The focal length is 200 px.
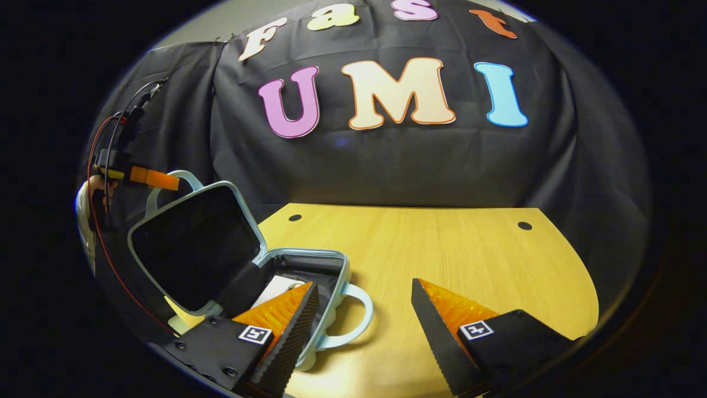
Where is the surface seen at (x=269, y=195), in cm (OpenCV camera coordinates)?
(-40.7, -2.3, 86.9)

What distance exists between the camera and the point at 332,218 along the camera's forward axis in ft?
2.348

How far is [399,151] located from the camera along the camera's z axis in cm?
63.2

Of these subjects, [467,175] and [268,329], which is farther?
[467,175]

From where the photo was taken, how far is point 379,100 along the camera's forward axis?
572 mm

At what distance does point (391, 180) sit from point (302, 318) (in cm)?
63.7

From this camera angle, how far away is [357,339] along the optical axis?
25.6 cm

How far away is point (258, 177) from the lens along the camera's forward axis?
0.839 m

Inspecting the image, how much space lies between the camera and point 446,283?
35.2cm

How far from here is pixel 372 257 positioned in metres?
0.483

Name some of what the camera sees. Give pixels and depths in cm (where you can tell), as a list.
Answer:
- flat white pack (280, 288): 37.2 cm
- lid (193, 246)
- base handle (352, 318): 30.3 cm

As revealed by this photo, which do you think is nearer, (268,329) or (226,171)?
(268,329)

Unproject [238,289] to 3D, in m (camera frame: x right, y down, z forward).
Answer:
(-0.250, 0.217, 0.313)

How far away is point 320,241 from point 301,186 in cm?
33.2

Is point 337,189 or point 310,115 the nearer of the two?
point 310,115

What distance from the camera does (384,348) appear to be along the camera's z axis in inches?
9.06

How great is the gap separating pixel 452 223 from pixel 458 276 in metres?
0.254

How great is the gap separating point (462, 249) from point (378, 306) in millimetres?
292
